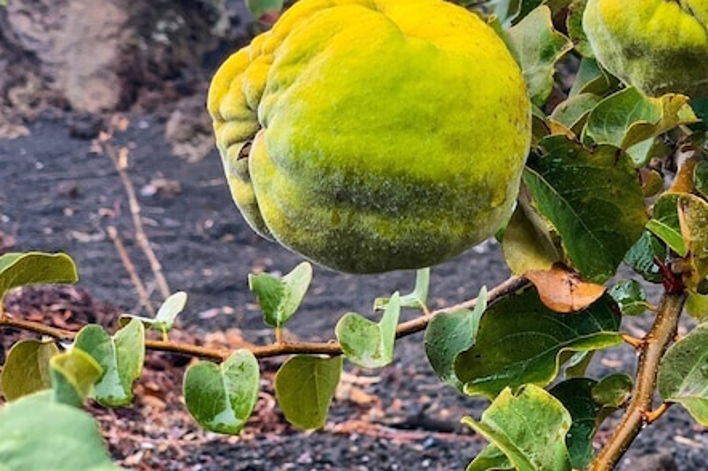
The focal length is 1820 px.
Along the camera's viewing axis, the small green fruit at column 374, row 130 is fifty-eight centimetres out.
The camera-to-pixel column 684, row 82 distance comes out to sixty-six centimetres.
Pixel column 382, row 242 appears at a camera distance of sixty centimetres.
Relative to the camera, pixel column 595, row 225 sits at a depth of sixty-seven centimetres.
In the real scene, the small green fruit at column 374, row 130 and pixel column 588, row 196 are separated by twelve centimetres, point to point.
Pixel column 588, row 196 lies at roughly sixty-seven centimetres from the camera.
